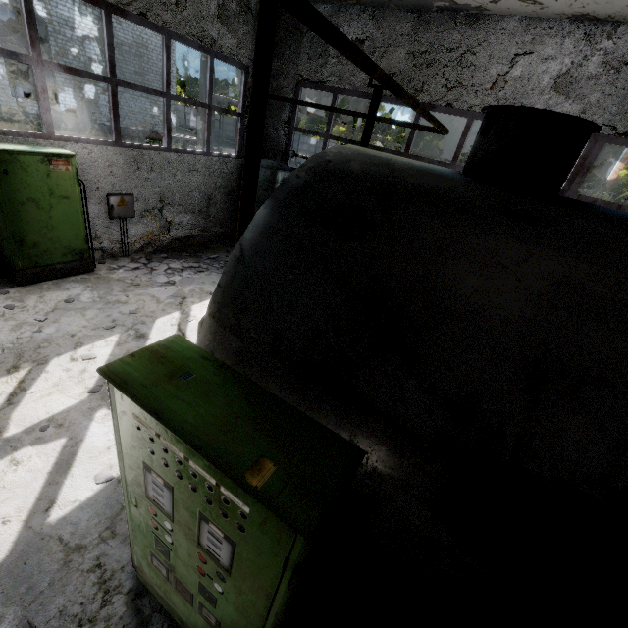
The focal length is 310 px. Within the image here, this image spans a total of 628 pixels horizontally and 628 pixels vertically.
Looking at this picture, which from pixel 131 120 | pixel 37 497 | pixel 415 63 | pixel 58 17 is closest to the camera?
pixel 37 497

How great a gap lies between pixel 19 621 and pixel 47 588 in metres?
0.22

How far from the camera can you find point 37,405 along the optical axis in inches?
161

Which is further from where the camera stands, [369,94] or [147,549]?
[369,94]

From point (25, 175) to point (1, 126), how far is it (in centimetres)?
2273

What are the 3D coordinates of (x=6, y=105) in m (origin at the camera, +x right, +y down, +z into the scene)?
(-21.22, -14.38, 21.66)

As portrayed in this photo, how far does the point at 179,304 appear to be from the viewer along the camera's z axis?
22.5ft

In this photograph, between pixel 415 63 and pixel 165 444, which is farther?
pixel 415 63

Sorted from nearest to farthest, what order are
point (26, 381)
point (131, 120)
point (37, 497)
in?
point (37, 497) → point (26, 381) → point (131, 120)

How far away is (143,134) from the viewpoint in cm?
2578

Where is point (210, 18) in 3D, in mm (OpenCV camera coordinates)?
(-2524, -7214, 7656)

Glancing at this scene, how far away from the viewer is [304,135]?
43719 mm

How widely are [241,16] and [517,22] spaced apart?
22.0 feet

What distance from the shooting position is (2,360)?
180 inches

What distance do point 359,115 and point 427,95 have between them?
69.0 inches

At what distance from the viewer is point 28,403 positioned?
13.4ft

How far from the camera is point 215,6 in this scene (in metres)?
7.64

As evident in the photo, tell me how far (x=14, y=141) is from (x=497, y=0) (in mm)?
9755

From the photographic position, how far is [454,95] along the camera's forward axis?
7805 millimetres

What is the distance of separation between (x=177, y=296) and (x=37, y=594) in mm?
5315

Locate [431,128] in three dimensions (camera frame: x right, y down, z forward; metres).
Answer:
(2.88, -4.57, 7.71)

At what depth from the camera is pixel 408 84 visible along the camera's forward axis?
8.21 metres

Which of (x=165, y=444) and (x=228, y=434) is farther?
(x=165, y=444)
